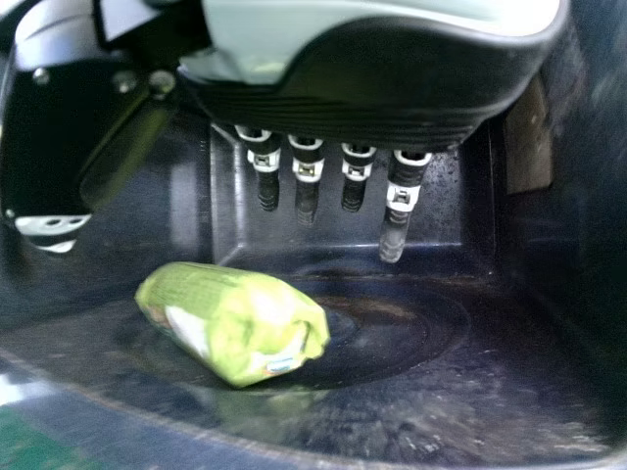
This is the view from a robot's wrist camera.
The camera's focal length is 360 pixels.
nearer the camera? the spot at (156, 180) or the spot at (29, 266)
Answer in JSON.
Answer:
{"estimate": "spot at (29, 266)"}
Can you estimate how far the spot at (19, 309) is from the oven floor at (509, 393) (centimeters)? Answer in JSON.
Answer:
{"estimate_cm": 27.0}
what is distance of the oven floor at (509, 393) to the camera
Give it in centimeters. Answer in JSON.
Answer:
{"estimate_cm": 11.6}
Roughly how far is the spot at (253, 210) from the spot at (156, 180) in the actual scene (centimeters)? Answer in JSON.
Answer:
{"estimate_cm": 12.9}
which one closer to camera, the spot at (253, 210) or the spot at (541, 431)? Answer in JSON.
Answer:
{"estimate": "spot at (541, 431)"}
